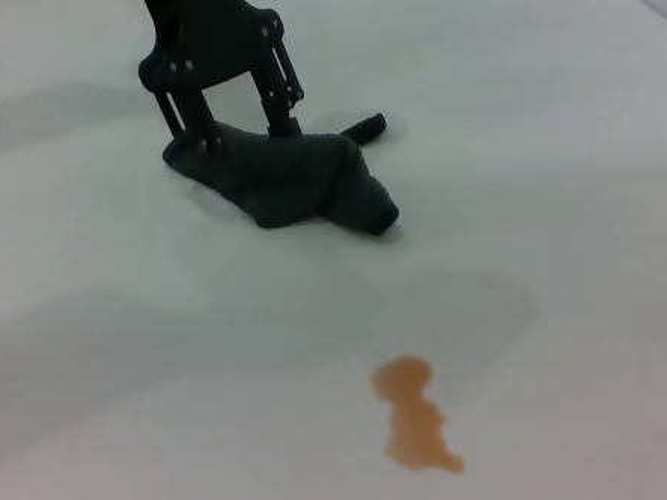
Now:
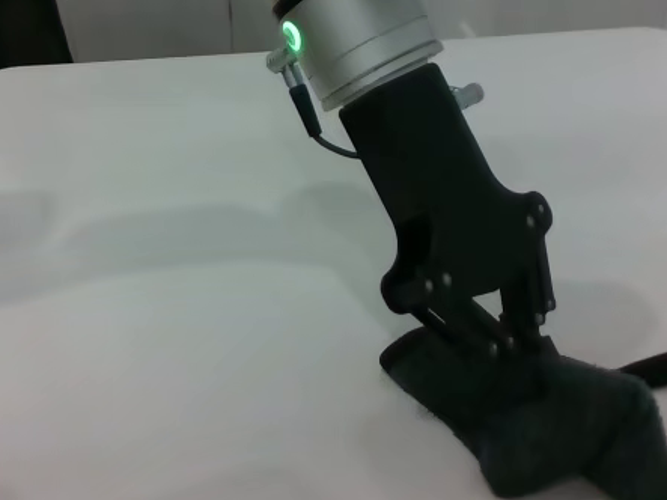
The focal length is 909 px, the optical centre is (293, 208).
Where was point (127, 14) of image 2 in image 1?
out of view
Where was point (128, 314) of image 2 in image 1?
[66, 223]
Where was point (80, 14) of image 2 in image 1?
out of view
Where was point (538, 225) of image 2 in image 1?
moved
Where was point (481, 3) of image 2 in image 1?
out of view
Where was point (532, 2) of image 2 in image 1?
out of view
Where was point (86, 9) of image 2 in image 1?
out of view
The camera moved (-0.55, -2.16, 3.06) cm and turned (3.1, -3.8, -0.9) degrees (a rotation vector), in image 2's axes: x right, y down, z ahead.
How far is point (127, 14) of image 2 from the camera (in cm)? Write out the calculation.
Match in image 1: out of view, so can't triangulate
Depth ≈ 169.3 cm
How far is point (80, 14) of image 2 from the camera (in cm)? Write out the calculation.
Match in image 1: out of view, so can't triangulate
Depth ≈ 171.2 cm
